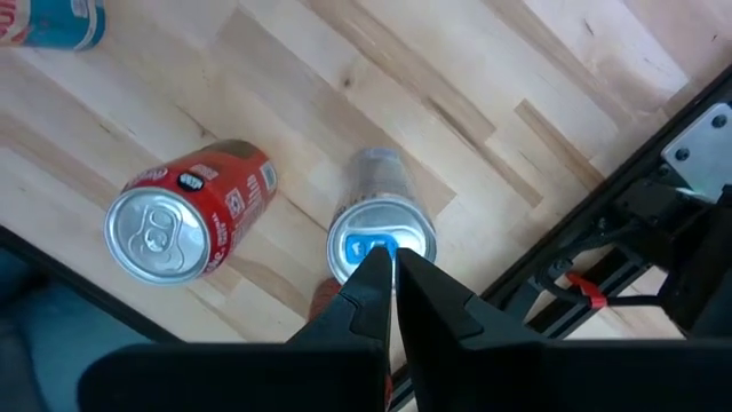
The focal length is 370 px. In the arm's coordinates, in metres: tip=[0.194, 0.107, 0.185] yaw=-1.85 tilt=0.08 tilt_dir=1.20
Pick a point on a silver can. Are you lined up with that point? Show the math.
Silver can: at (381, 235)
Going straight down, the gripper lands at: (398, 190)
Gap right in the image ~ -0.008 m
Gap up in the image ~ -0.019 m
Image right, in the arm's axes = (cos(yaw), sin(yaw)) = (cos(-1.85), sin(-1.85)) = (-0.276, -0.961)
Image up, in the arm's axes = (-sin(yaw), cos(yaw)) = (0.961, -0.276)
Move = gap right * image right + gap up * image up = -0.008 * (-0.276, -0.961) + (-0.019) * (0.961, -0.276) = (-0.016, 0.013) m
Target = tip + move = (0.194, 0.107) + (-0.016, 0.013) = (0.178, 0.120) m
Length of the move = sqrt((-0.016)**2 + 0.013**2) = 0.021 m
Lined up (within 0.02 m)? 0.021 >= 0.02, so no
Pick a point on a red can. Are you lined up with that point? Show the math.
Red can: at (183, 218)
Going straight down, the gripper lands at: (398, 190)
Gap right in the image ~ -0.108 m
Gap up in the image ~ -0.018 m
Image right, in the arm's axes = (cos(yaw), sin(yaw)) = (cos(-1.85), sin(-1.85)) = (-0.276, -0.961)
Image up, in the arm's axes = (-sin(yaw), cos(yaw)) = (0.961, -0.276)
Move = gap right * image right + gap up * image up = -0.108 * (-0.276, -0.961) + (-0.018) * (0.961, -0.276) = (0.013, 0.109) m
Target = tip + move = (0.194, 0.107) + (0.013, 0.109) = (0.207, 0.216) m
Length of the move = sqrt(0.013**2 + 0.109**2) = 0.110 m
Lined up (within 0.02 m)? 0.110 >= 0.02, so no
